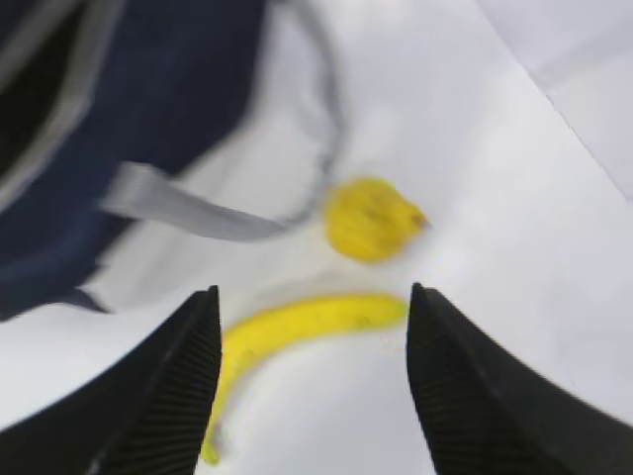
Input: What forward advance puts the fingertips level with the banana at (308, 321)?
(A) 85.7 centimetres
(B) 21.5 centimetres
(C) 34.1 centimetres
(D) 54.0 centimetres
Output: (B) 21.5 centimetres
